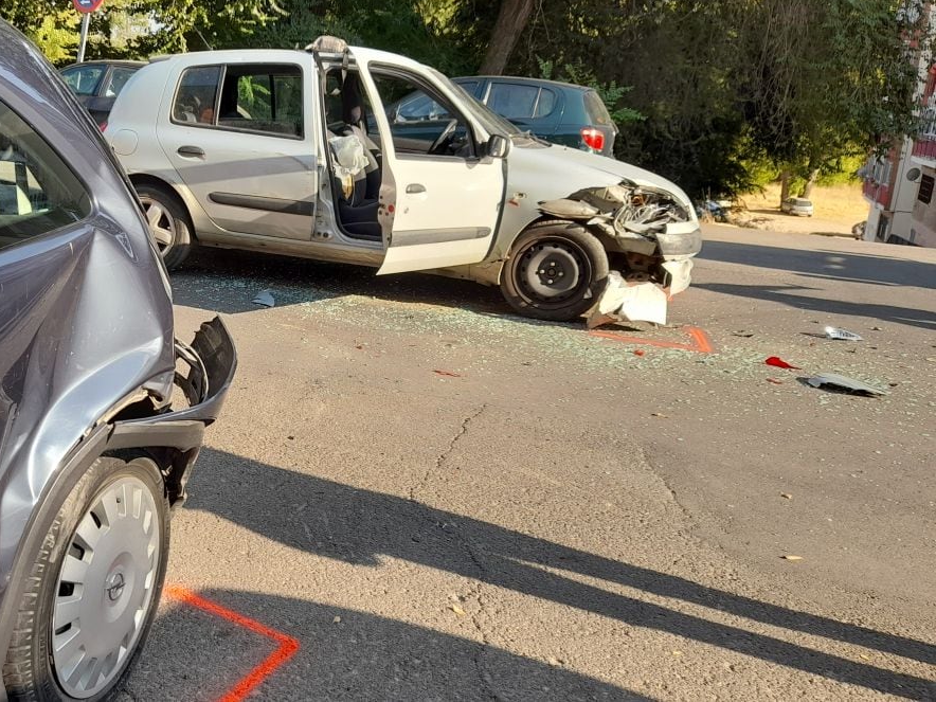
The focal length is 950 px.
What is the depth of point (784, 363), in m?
6.293
